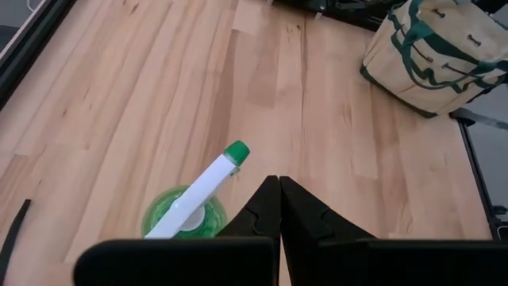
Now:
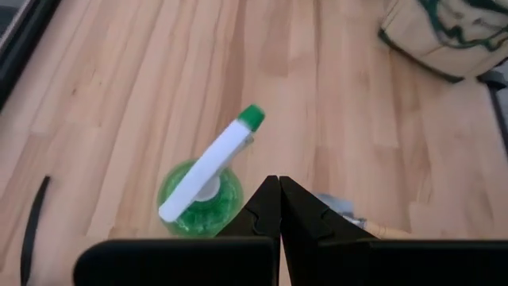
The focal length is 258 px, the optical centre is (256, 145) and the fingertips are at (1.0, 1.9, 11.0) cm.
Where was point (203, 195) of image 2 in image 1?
[188, 225]
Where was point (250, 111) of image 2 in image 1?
[236, 146]
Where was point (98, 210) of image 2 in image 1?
[79, 236]
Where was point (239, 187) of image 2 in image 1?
[223, 214]
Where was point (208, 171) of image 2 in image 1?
[194, 203]
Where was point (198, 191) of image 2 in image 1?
[183, 221]
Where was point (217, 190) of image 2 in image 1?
[202, 219]
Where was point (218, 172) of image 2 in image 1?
[204, 203]
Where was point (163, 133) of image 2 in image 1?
[151, 158]
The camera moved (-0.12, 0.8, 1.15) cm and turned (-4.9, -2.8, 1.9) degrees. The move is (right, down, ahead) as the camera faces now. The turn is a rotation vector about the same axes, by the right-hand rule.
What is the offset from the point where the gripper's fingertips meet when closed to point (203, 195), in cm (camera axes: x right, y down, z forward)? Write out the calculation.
In image 1: (188, 225)
Lens distortion: small
With the camera's turn undone = (188, 225) rotated by (4.9, 2.8, -1.9) degrees = (205, 203)
Disparity in y = 203 − 195 = 8 px, too small to triangulate
Depth by eye ≈ 18.9 cm
Right of the camera = (x − centre x) × depth ÷ focal length = (203 − 256) × 18.9 ÷ 258 = -3.9 cm
Down from the camera = (y − centre y) × depth ÷ focal length = (195 − 145) × 18.9 ÷ 258 = 3.7 cm
Offset = (right, down, depth) − fingertips = (-3.9, 3.7, 18.9) − (1.0, 1.9, 11.0) = (-4.9, 1.8, 7.9) cm
Between the fingers? no
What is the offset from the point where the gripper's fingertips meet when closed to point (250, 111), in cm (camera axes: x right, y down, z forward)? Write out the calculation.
In image 1: (236, 146)
Lens distortion: small
With the camera's turn undone = (236, 146) rotated by (4.9, 2.8, -1.9) degrees = (248, 124)
Disparity in y = 124 − 111 = 13 px
Pixels from centre = 124 − 145 = -21 px
Depth = (focal length × move down − pixels from centre × move ahead) ÷ disparity = (258 × 0.8 − (-21) × 1.15) ÷ 13 = (206.4 − (-24.15)) ÷ 13 = 230.55 ÷ 13 = 17.7 cm
Right of the camera = (x − centre x) × depth ÷ focal length = (250 − 256) × 17.7 ÷ 258 = -0.4 cm
Down from the camera = (y − centre y) × depth ÷ focal length = (111 − 145) × 17.7 ÷ 258 = -2.3 cm
Offset = (right, down, depth) − fingertips = (-0.4, -2.3, 17.7) − (1.0, 1.9, 11.0) = (-1.4, -4.2, 6.7) cm
Between the fingers? no
